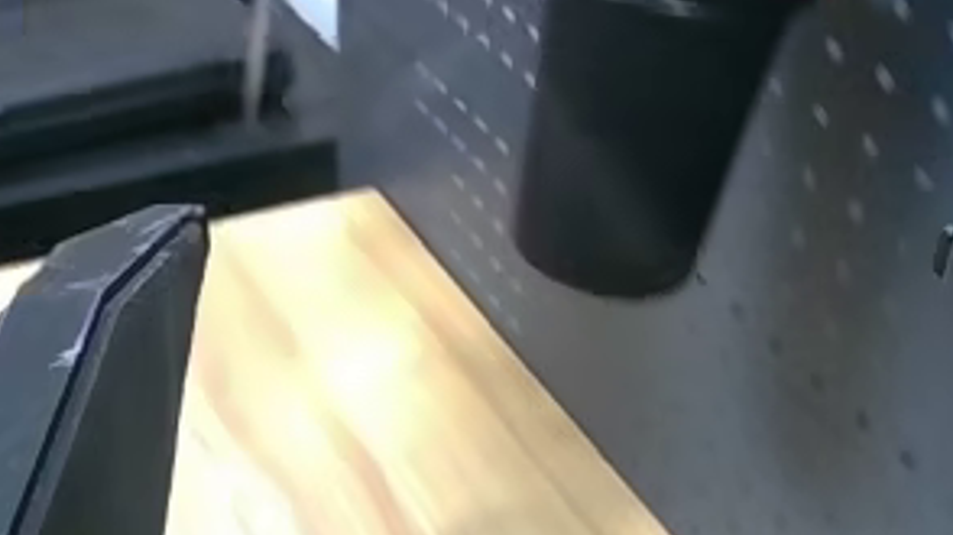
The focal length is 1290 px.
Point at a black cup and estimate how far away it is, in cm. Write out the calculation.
Position in the image: (666, 27)
Edges: (536, 75), (752, 98)
Span in the image = sqrt((752 - 536)^2 + (98 - 75)^2) = 217 px
True span: about 6.2 cm
Distance = focal length * true span / span in the image = 1290 * 6.2 / 217 = 36.9 cm
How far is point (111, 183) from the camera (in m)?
1.041
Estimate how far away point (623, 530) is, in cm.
58.0
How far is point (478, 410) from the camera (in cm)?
65.1
